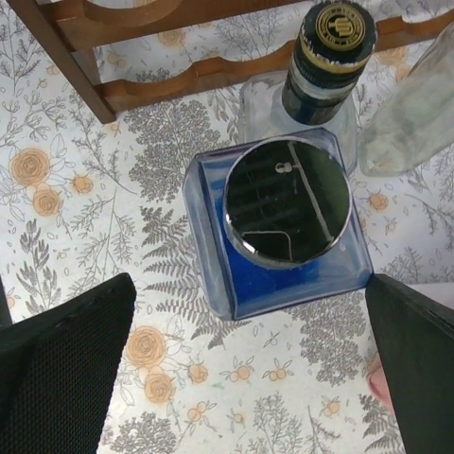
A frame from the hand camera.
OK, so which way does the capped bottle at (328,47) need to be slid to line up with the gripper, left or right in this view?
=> Left.
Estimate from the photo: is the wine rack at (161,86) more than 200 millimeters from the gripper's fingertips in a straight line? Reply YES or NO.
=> YES.
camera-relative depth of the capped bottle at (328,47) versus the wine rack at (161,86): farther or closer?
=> Closer.
